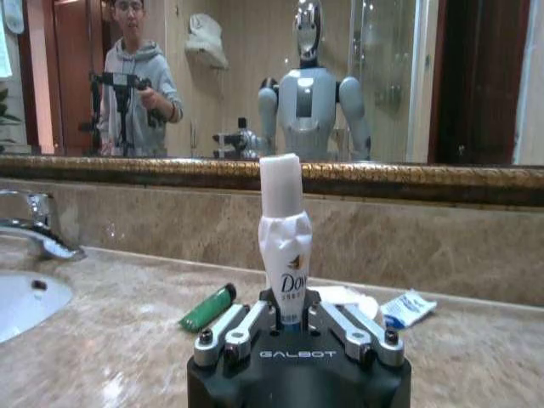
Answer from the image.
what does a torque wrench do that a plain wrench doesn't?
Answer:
It lets you tighten a fastener to a specific torque.
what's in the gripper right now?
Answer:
The gripper is holding a white Dove bottle upright.
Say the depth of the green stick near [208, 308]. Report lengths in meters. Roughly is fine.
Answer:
0.43m from the camera.
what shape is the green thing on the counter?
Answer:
It's a slim cylinder with a dark end.
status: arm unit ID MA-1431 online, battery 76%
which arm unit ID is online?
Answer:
The arm unit online is MA-1431.
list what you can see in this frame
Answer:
I can see a sink with a faucet, a marble counter, a green tube-like item, a white bottle, a blue-and-white packet, and a mirror reflecting a person and a humanoid robot.
